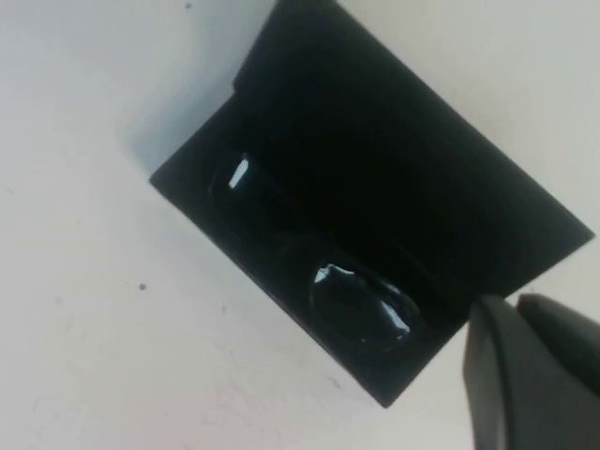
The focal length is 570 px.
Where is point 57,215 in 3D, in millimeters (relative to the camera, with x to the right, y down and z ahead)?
(-139, -13, 330)

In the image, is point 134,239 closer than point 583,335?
No

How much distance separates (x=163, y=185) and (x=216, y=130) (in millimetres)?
39

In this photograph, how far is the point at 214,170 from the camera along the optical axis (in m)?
0.292

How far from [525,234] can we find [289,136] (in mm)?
124

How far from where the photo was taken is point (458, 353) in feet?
1.016

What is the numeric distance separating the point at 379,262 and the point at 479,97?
118mm

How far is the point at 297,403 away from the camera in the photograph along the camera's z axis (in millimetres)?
312

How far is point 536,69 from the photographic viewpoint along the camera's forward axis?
32.3 centimetres

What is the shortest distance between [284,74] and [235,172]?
2.17 inches

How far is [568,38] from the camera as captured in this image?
323 millimetres

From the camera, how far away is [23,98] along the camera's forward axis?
1.109ft

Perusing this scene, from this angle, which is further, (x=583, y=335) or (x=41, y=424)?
(x=41, y=424)

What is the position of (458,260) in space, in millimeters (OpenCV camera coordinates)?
(78, 11, 278)

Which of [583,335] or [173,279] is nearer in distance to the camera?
[583,335]

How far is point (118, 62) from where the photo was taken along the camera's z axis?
1.106 ft

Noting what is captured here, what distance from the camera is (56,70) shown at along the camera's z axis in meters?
0.338

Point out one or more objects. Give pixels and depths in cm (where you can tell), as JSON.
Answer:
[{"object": "glasses", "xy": [319, 272]}, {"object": "case", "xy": [487, 197], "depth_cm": 27.1}]
